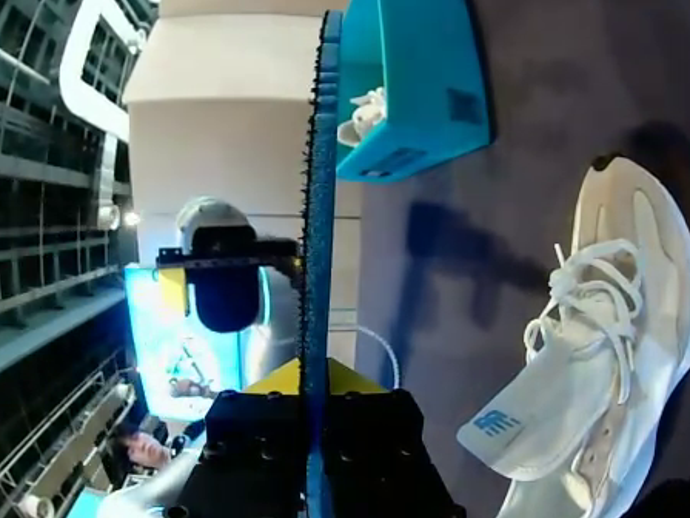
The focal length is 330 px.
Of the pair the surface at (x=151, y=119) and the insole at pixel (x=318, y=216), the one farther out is the surface at (x=151, y=119).
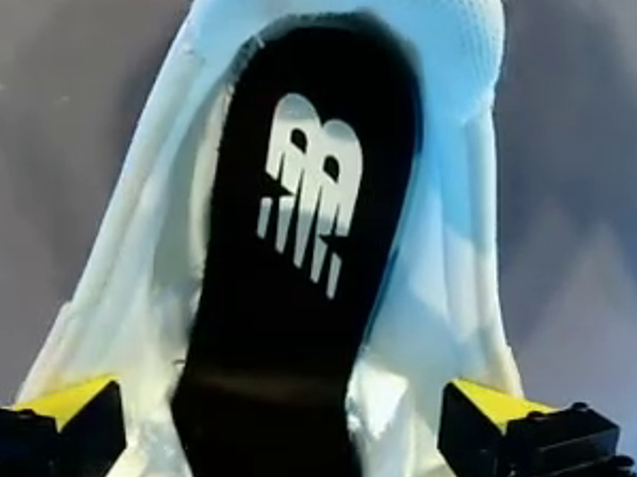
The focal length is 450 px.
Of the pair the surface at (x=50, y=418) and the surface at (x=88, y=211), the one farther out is the surface at (x=88, y=211).
